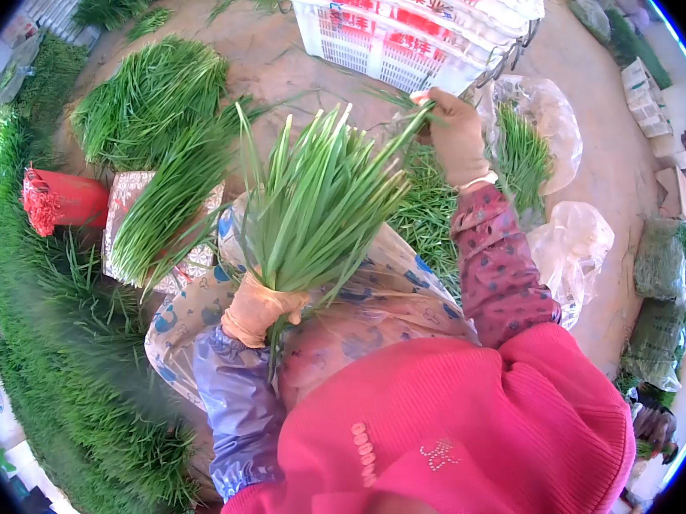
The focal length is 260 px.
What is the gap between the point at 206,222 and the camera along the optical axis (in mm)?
565

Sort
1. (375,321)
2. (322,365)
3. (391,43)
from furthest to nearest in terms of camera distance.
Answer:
(391,43) → (375,321) → (322,365)

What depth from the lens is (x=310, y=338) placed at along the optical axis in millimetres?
336

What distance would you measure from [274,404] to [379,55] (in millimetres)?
926

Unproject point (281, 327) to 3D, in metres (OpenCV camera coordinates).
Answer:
(-0.079, 0.090, 0.323)

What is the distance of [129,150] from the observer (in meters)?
0.65

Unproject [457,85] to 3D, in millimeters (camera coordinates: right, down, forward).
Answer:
(355, -520, 621)

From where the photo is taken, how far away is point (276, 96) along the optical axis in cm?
82.3

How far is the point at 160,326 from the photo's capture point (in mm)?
403

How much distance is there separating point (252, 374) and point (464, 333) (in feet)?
0.93

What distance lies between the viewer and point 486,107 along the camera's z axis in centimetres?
74.1

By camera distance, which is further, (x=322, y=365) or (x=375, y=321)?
(x=375, y=321)

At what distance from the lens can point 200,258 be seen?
1.839 ft

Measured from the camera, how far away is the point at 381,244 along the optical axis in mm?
443

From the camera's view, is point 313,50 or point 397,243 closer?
point 397,243

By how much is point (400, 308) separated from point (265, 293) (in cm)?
17.5

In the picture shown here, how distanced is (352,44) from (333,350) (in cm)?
85.8

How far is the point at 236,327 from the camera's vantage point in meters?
0.27

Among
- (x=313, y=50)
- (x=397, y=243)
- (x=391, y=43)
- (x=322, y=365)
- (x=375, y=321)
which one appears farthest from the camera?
(x=313, y=50)

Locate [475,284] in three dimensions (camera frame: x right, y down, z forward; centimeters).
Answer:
(17.1, 3.6, 31.0)

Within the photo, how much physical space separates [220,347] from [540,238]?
0.93m

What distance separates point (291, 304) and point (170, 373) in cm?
30.4
